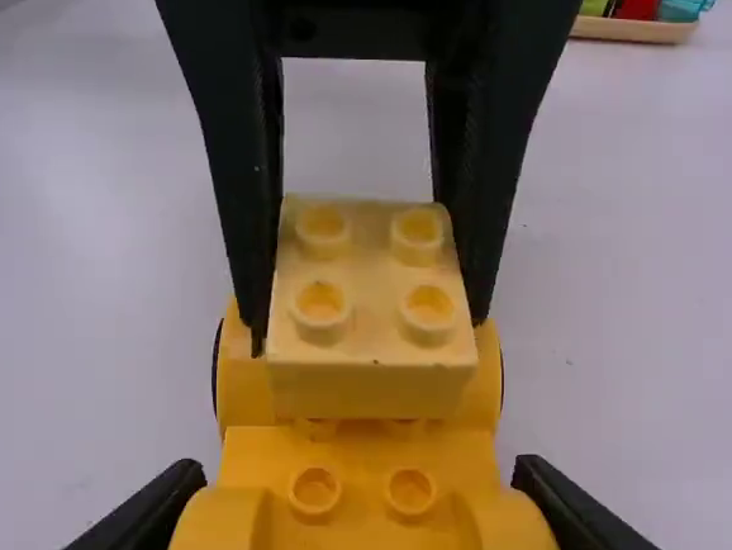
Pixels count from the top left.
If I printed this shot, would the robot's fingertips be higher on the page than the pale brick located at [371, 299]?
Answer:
No
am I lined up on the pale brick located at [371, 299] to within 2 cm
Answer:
No
